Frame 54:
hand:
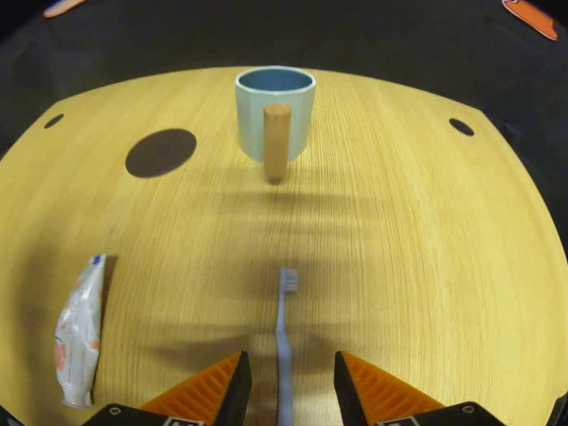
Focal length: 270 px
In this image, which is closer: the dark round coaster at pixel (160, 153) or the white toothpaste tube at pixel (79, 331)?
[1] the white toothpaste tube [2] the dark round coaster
1
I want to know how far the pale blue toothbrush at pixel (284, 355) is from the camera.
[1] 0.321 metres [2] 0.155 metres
2
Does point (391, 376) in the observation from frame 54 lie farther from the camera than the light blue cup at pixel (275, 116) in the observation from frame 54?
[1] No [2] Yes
1
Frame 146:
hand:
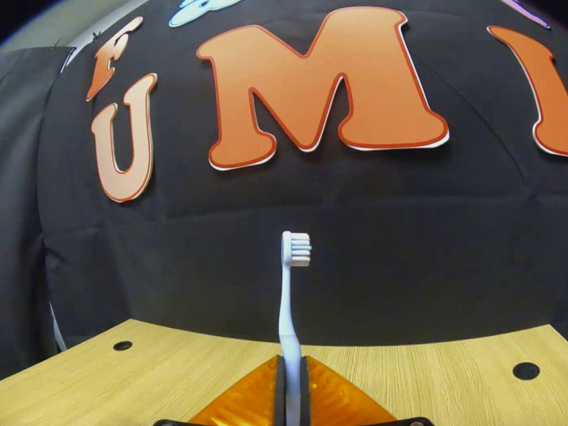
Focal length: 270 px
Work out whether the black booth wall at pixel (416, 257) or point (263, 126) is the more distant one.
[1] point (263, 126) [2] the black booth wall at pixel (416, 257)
1
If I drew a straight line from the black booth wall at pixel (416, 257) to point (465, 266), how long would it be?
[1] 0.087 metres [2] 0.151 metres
1
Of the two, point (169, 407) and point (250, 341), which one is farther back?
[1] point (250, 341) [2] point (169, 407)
1
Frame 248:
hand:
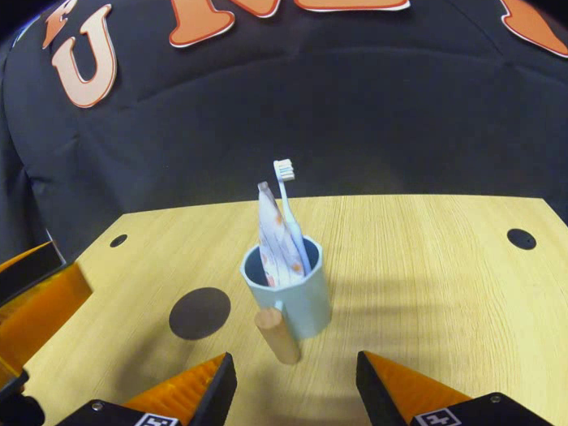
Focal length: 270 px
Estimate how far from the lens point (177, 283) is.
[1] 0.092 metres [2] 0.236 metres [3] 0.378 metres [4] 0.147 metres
3
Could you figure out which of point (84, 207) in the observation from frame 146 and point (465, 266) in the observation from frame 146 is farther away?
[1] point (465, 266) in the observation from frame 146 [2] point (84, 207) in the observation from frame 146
2
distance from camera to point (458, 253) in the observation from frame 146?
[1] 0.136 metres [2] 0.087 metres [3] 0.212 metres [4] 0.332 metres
4
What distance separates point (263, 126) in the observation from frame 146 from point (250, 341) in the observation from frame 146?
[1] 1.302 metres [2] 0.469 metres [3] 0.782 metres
2
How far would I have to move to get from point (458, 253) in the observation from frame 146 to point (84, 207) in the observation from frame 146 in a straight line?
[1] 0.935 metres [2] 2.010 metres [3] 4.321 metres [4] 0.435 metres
1
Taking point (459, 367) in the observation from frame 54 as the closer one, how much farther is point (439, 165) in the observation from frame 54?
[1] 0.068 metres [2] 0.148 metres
2
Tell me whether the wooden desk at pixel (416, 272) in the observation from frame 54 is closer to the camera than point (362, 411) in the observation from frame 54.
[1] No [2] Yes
1
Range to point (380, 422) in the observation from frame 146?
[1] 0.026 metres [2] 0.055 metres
2
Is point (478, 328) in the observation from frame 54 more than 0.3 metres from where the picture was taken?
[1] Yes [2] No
2
